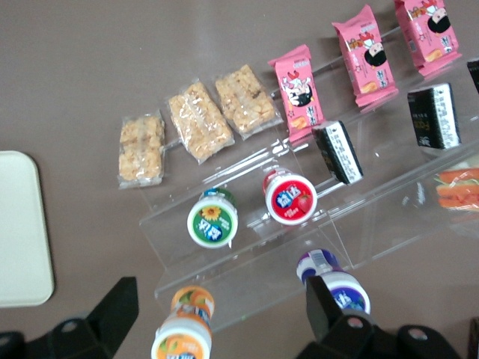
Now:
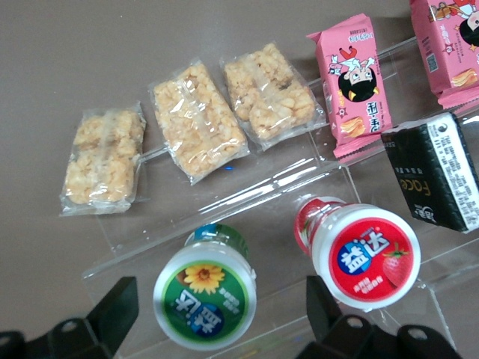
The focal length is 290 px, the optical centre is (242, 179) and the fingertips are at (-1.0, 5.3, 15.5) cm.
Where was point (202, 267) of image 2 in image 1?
[210, 207]
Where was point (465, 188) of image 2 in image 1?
[347, 161]
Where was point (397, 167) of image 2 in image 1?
[319, 149]
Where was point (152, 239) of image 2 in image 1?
[176, 200]
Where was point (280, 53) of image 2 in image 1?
[252, 72]
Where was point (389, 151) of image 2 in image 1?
[315, 139]
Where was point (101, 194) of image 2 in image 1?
[143, 173]
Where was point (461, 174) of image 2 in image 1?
[345, 154]
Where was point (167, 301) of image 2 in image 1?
[194, 225]
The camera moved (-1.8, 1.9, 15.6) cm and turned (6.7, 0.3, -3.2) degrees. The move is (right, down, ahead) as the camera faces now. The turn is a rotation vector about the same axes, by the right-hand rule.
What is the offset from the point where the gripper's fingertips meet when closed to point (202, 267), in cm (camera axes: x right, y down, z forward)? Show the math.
Match in image 1: (210, 207)
Lens distortion: small
Without the rotation = (210, 207) rotated by (-6.7, -0.3, 3.2) degrees = (205, 240)
Parallax in y = 240 − 267 = -27 px
Pixels from centre = 240 − 179 = 61 px
Depth = (focal length × move down − pixels from centre × move ahead) ÷ parallax = (290 × 1.9 − 61 × 15.6) ÷ (-27) = (551 − 951.6) ÷ (-27) = -400.6 ÷ (-27) = 14.8 cm
Right of the camera = (x − centre x) × depth ÷ focal length = (202 − 242) × 14.8 ÷ 290 = -2.0 cm
Down from the camera = (y − centre y) × depth ÷ focal length = (267 − 179) × 14.8 ÷ 290 = 4.5 cm
From the fingertips = (right, down, depth) − fingertips = (-2.0, 4.5, 14.8) − (-1.0, 5.3, 15.5) = (-1.0, -0.8, -0.7) cm
If I closed now, would that point be between the fingertips? yes
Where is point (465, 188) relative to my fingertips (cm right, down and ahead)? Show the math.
Match in image 1: (347, 161)
Lens distortion: small
Without the rotation = (347, 161) rotated by (-6.7, -0.3, 3.2) degrees = (345, 201)
Parallax in x = 345 − 465 = -120 px
Pixels from centre = 345 − 242 = 103 px
Depth = (focal length × move right − pixels from centre × move ahead) ÷ parallax = (290 × (-1.8) − 103 × 15.6) ÷ (-120) = (-522 − 1606.8) ÷ (-120) = -2128.8 ÷ (-120) = 17.7 cm
Right of the camera ≈ 13.8 cm
Down from the camera ≈ 0.6 cm
From the fingertips = (right, down, depth) − fingertips = (13.8, 0.6, 17.7) − (-1.0, 5.3, 15.5) = (14.8, -4.7, 2.2) cm
If I closed now, would that point be between the fingertips? no
